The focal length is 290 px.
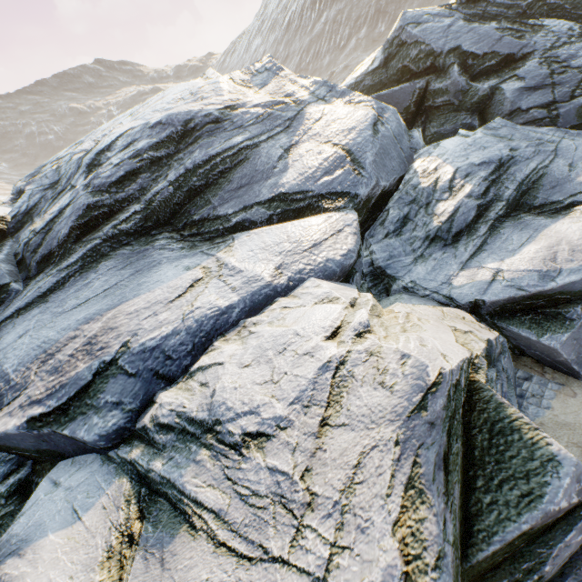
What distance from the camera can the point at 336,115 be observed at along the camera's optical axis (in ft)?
31.0

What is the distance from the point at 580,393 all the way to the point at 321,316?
5497 millimetres

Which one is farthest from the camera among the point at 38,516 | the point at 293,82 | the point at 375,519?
the point at 293,82

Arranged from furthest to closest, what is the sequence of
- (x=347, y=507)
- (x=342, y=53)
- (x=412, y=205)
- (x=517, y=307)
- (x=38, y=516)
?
(x=342, y=53)
(x=412, y=205)
(x=517, y=307)
(x=38, y=516)
(x=347, y=507)

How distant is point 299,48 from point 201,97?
79.6m

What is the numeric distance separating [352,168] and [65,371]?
7848 millimetres

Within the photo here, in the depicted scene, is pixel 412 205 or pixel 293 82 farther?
pixel 293 82

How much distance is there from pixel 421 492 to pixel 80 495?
16.4ft

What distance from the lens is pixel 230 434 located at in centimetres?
336

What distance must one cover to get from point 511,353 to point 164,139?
11499mm

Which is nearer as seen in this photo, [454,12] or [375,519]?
[375,519]

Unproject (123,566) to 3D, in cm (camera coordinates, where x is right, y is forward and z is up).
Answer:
(-198, 343, -325)

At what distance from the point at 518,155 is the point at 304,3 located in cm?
9375

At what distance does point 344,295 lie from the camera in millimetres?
4633

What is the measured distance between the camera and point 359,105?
371 inches

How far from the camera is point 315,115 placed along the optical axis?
978cm

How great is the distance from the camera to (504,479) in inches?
109

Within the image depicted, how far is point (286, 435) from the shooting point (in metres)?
3.12

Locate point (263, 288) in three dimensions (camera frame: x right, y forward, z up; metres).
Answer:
(-0.53, 5.57, 0.04)

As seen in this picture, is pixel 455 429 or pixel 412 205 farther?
pixel 412 205

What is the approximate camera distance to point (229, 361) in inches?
170

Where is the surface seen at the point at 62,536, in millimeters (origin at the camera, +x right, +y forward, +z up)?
(-3090, 3932, -3323)

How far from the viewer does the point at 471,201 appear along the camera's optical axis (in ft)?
24.0
